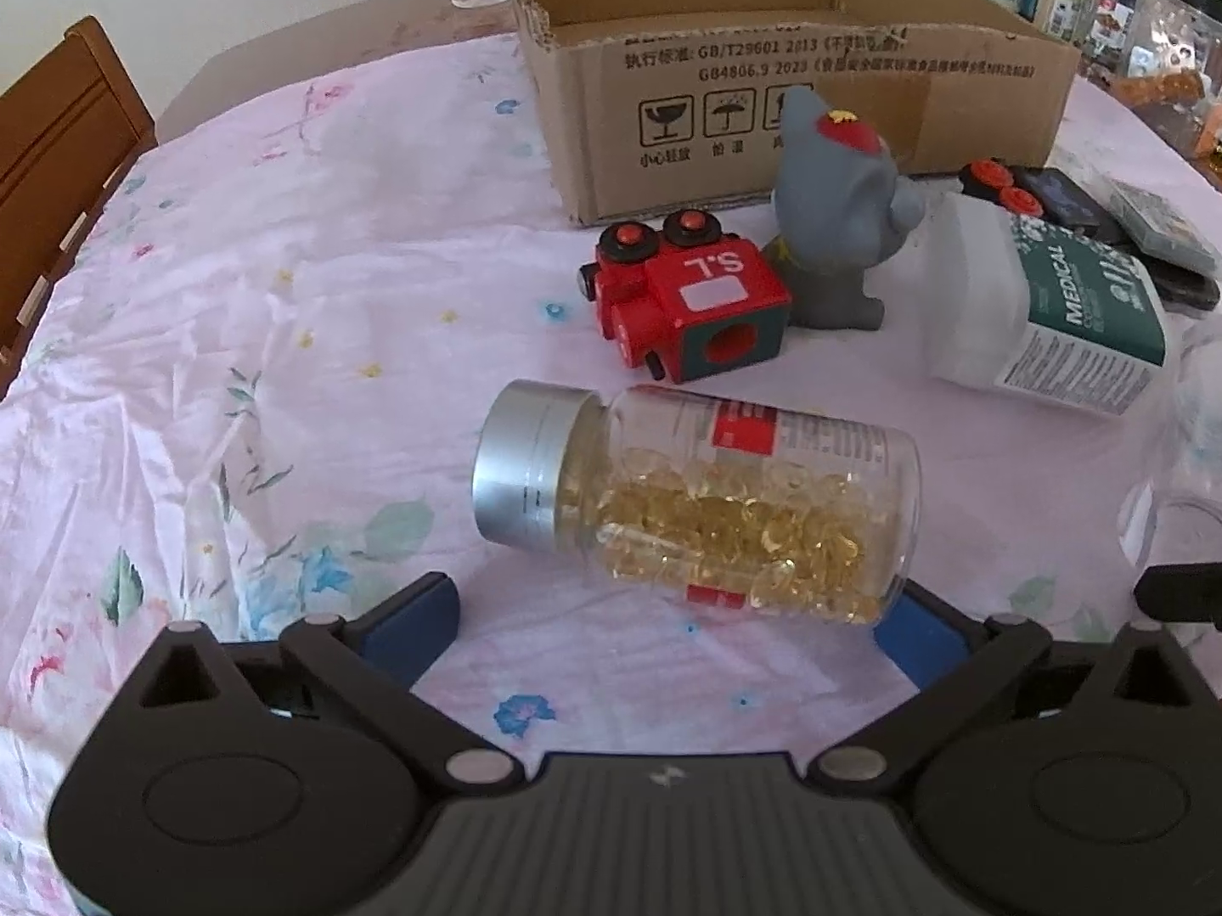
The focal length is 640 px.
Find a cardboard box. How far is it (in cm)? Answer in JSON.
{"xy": [661, 53], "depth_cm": 18.4}
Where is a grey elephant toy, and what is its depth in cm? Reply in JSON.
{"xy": [845, 206], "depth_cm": 15.4}
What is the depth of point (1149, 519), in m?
0.16
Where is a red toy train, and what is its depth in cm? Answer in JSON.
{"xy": [689, 302], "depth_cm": 17.2}
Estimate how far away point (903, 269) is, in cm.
22.3
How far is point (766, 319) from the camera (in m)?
0.18
